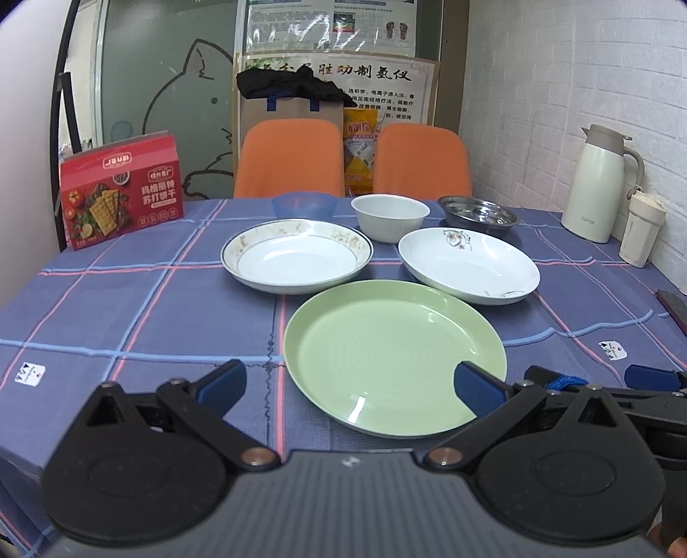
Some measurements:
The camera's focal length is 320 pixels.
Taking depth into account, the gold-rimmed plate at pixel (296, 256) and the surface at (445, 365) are 23.1 cm apart.
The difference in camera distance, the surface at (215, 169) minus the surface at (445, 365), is 118.0 cm.
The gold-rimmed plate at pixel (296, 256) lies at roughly 39.5 cm from the camera.
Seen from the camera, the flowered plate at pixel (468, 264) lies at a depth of 40.8 cm.
